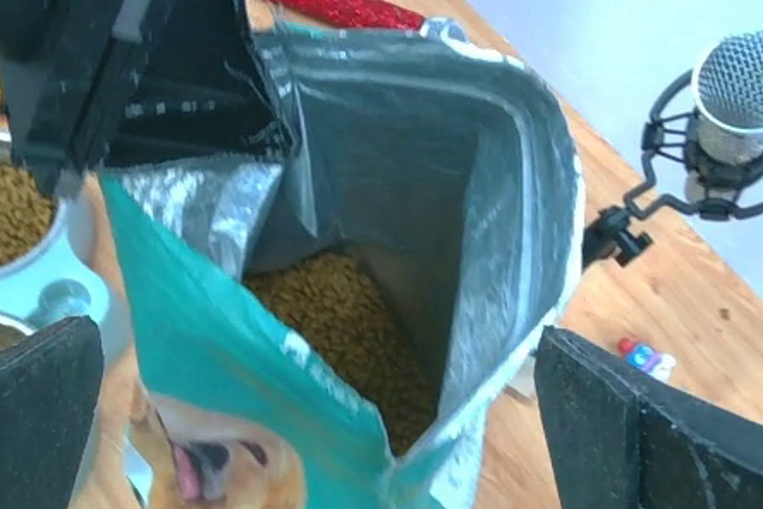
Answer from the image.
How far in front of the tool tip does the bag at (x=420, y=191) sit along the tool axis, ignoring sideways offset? 10.9 cm or so.
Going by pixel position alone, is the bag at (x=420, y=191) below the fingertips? No.
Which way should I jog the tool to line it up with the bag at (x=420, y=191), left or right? My answer: right.
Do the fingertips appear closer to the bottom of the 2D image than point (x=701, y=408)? No.
